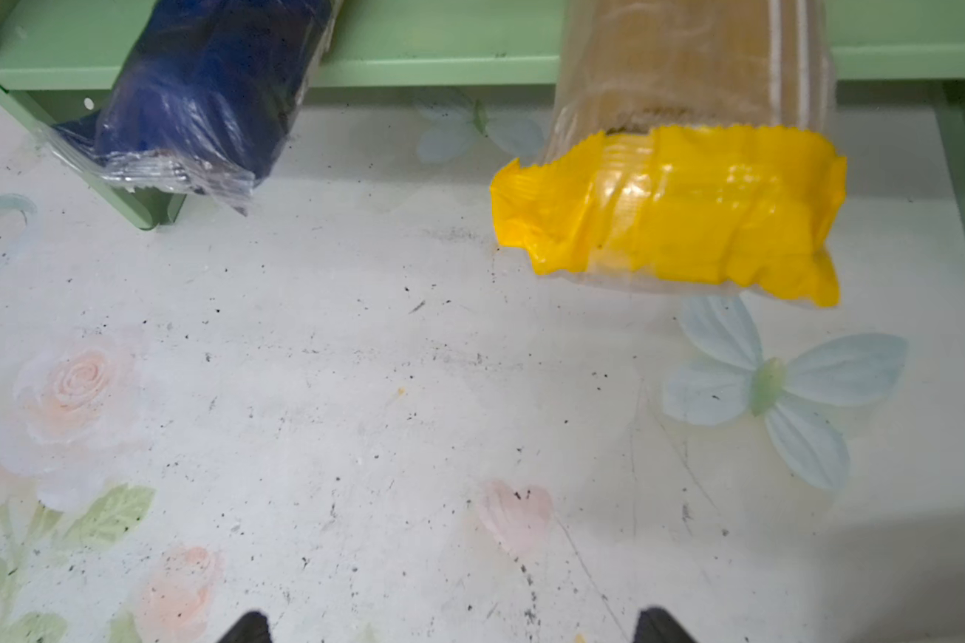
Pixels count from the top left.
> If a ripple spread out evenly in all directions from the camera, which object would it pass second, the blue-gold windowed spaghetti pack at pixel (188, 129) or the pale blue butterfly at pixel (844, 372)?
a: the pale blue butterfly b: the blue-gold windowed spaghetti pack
a
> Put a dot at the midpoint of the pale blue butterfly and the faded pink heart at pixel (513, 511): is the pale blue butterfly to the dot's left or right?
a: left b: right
b
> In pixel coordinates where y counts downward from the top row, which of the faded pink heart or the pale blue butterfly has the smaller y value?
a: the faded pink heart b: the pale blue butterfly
b
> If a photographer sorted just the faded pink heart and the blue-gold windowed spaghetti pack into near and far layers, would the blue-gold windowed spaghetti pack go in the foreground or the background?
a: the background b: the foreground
b
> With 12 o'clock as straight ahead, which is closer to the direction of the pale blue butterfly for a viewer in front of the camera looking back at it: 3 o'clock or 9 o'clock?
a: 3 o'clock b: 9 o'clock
b
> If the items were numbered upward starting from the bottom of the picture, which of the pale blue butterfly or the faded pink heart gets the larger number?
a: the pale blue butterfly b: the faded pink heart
a
